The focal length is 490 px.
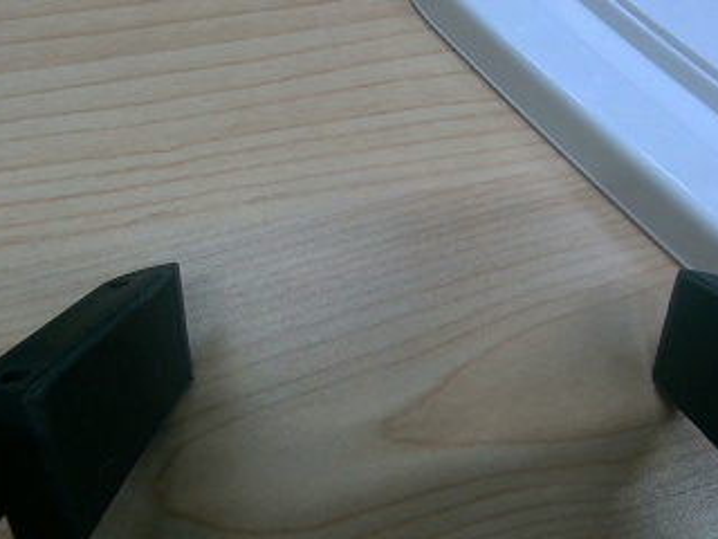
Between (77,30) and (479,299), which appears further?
(77,30)

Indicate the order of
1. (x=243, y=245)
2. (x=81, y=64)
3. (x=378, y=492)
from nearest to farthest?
(x=378, y=492) → (x=243, y=245) → (x=81, y=64)

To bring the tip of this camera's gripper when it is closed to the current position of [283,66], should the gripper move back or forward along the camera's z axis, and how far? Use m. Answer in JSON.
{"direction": "forward", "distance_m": 0.021}

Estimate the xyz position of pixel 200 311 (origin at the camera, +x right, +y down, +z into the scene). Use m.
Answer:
(-0.033, 0.009, 0.103)

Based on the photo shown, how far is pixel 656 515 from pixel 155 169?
12.8 cm

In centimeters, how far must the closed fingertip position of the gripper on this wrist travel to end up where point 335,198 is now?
3.1

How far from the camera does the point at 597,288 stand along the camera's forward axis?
105 mm

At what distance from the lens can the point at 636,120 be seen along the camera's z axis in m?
0.116

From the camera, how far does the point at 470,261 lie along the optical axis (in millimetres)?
108

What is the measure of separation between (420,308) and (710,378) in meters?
0.052

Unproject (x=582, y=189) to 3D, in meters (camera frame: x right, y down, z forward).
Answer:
(0.054, -0.019, 0.116)

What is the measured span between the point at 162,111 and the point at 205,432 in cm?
8.2

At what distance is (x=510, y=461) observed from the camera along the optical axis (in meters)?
0.090

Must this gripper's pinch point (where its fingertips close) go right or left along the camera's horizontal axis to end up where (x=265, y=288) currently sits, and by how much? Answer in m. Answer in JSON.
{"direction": "left", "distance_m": 0.034}

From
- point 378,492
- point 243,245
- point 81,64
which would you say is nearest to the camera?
point 378,492

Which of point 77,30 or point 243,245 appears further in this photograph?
point 77,30

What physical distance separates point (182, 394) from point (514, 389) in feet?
0.214

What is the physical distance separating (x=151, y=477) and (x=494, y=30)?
0.437 feet

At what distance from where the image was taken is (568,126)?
0.120 m

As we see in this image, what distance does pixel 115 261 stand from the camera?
0.108 metres

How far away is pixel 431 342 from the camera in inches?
3.94

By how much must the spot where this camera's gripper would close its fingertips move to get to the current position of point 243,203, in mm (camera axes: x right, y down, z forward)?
(-41, -22, 2)

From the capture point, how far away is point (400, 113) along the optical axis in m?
0.126

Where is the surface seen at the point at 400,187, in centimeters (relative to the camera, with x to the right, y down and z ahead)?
(1.0, -2.0, 11.6)

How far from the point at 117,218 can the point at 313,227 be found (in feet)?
0.147

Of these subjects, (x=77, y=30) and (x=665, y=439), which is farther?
(x=77, y=30)

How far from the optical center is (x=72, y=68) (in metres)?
0.133
